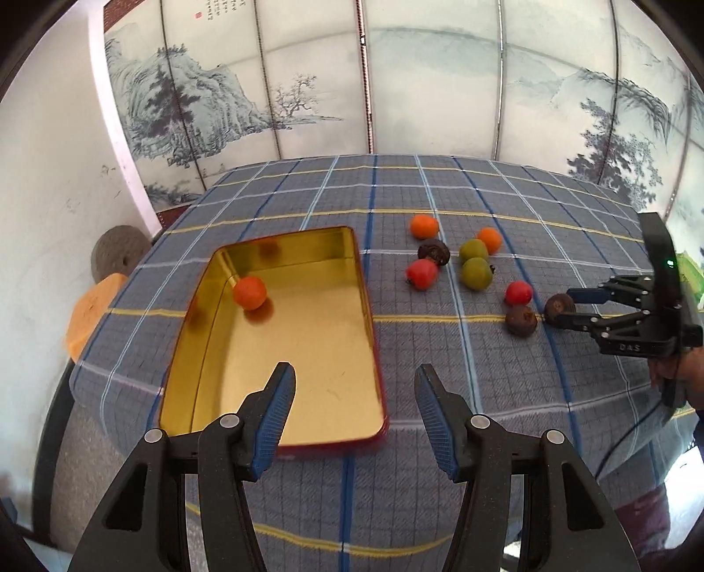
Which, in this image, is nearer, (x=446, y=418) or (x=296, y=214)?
(x=446, y=418)

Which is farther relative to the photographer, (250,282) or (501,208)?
(501,208)

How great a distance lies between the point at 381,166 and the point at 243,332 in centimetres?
49.2

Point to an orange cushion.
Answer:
(86, 313)

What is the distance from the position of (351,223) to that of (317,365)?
24.1cm

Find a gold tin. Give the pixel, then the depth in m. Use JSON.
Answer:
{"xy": [314, 345], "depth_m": 0.259}

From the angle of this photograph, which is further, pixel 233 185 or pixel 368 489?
pixel 233 185

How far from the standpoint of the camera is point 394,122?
83.6 cm

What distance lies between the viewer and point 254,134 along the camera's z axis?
1.062 metres

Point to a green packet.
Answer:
[691, 271]

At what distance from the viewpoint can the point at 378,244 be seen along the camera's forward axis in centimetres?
36.2

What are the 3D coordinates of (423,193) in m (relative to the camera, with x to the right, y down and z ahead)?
(0.129, -0.193, 0.463)

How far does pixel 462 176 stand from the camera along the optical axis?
52.1cm

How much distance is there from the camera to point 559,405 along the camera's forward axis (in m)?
0.182

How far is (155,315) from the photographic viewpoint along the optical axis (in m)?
0.304

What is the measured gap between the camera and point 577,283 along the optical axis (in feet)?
0.928

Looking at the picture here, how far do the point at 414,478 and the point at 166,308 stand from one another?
35.8 cm

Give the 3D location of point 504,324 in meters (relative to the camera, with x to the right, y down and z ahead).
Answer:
(0.159, 0.028, 0.253)

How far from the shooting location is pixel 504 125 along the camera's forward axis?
0.755 m

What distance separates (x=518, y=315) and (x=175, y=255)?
0.518 metres
